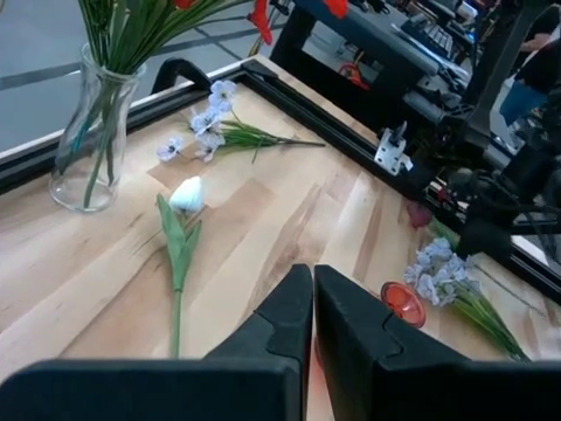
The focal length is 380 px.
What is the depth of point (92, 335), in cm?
27.7
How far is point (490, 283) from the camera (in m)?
0.619
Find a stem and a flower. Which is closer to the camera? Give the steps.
Stem: at (178, 292), depth ~ 33.0 cm
Flower: at (186, 200), depth ~ 38.2 cm
Depths: 33.0 < 38.2
Closer to the camera: stem
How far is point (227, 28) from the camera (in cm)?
334.4
